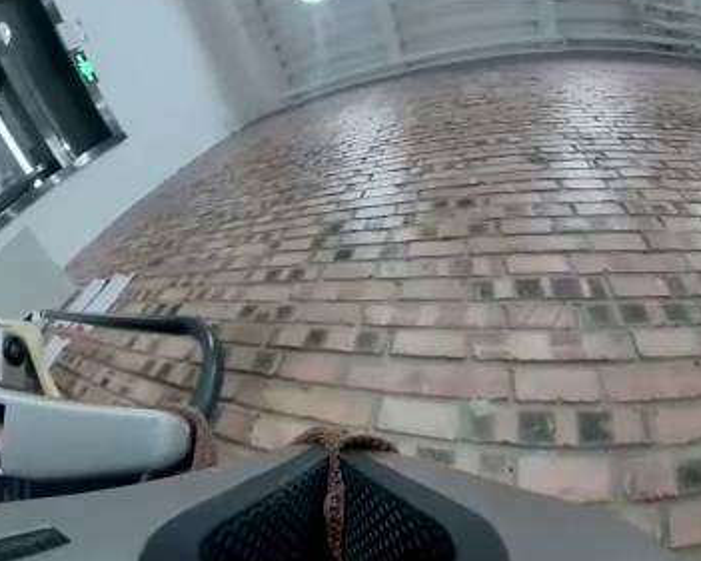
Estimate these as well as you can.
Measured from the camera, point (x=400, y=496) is 67 mm away.
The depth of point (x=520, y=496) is 61 mm.
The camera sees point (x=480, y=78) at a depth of 1901 mm.
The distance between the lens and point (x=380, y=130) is 1430 mm.
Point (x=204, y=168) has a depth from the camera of 2227 mm.
